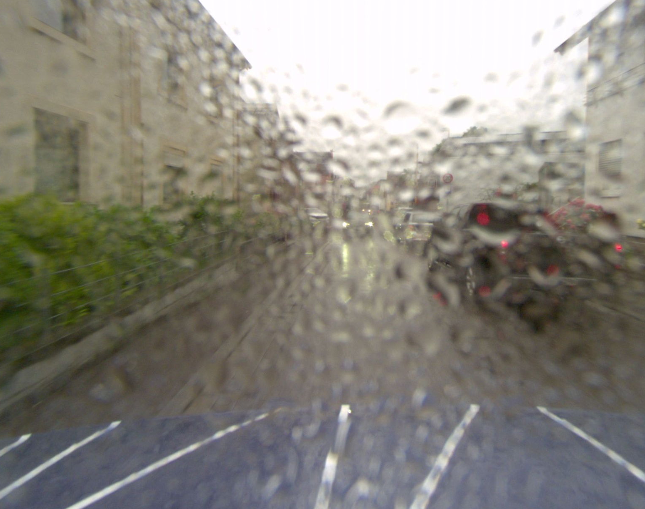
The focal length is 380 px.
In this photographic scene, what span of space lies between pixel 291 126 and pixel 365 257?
544 inches

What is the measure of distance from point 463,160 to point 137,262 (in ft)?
87.5

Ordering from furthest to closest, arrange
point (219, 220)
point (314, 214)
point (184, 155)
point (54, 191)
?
point (314, 214) → point (184, 155) → point (219, 220) → point (54, 191)

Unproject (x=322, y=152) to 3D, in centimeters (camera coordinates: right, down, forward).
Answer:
(14, -1241, 4534)

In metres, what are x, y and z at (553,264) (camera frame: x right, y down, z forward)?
(3.18, 0.13, 5.09)

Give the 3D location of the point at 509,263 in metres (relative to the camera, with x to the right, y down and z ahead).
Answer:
(2.60, 0.12, 5.18)

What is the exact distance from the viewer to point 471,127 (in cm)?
6365

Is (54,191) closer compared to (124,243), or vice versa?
(124,243)

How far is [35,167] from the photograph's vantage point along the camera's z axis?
20.8ft

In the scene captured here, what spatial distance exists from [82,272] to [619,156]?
38.5ft

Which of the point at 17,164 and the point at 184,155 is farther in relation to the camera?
the point at 184,155

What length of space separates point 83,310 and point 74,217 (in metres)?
1.80

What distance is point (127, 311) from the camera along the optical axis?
4.59m

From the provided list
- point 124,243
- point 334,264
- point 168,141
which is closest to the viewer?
point 124,243

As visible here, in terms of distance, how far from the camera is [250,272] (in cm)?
915

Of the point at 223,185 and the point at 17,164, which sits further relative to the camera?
the point at 223,185

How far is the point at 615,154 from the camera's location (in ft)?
31.1

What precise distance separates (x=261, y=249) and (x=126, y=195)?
3801mm

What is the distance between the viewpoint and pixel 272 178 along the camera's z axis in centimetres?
1902

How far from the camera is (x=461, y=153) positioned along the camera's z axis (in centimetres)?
2795

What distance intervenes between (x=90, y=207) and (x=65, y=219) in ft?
9.81

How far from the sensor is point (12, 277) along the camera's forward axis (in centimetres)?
332

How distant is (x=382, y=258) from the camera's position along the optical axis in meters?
12.6
